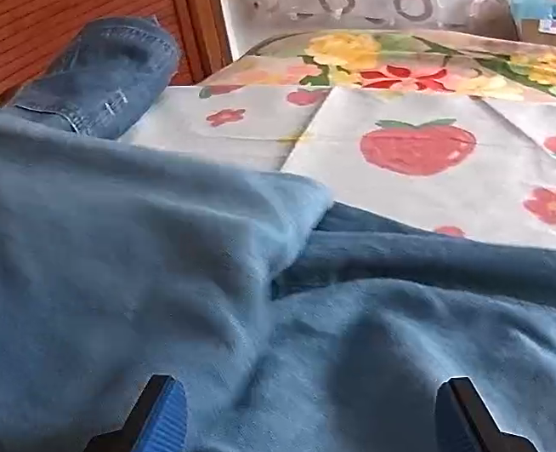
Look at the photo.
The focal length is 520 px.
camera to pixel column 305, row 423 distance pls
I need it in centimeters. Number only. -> 19.0
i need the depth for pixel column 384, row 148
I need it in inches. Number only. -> 16.7
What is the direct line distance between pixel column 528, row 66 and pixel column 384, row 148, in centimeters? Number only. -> 98.5
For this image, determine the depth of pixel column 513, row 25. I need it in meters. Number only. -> 1.856
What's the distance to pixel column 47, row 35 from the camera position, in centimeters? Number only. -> 98.6
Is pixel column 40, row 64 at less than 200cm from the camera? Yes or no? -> Yes
